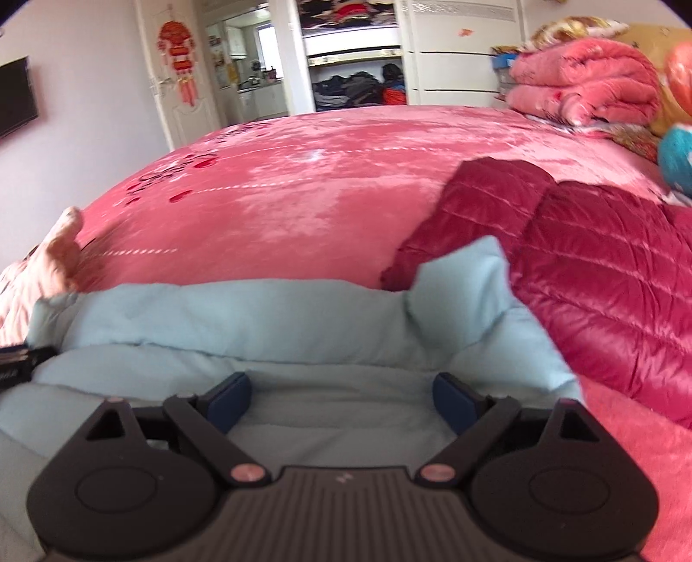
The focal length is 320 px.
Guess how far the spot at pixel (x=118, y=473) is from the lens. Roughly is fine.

5 cm

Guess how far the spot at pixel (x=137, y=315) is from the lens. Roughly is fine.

18 cm

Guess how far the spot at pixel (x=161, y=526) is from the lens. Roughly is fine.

4 cm

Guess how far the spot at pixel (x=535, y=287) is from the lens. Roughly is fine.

17 cm

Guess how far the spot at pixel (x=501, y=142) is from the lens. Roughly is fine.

54 cm

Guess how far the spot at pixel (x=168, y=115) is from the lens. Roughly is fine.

190 cm

